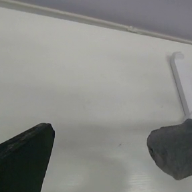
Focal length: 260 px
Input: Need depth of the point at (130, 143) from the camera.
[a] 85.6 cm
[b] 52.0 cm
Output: [b] 52.0 cm
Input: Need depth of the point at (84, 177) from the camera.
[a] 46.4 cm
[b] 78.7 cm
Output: [a] 46.4 cm
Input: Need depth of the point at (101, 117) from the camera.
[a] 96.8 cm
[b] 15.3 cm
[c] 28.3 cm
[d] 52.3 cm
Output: [d] 52.3 cm
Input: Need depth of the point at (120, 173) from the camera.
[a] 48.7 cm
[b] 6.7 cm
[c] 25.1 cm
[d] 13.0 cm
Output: [a] 48.7 cm
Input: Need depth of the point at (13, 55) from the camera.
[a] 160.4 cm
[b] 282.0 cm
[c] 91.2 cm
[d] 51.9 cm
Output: [d] 51.9 cm
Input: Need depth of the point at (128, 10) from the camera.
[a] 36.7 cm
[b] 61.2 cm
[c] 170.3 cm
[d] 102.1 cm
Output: [b] 61.2 cm
